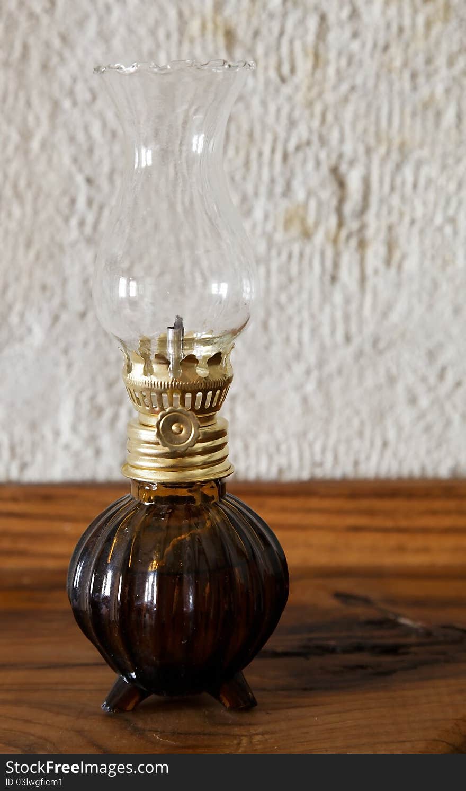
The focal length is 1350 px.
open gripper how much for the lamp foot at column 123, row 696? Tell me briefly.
Close to 0.011m.
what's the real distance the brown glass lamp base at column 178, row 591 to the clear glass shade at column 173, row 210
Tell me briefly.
That's roughly 0.119m.
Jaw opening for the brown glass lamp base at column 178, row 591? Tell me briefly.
Approximately 0.068m.
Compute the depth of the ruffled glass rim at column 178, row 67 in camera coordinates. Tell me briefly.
Close to 0.405m.
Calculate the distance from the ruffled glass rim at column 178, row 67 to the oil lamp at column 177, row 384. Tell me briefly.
Straight line: 0.095m.
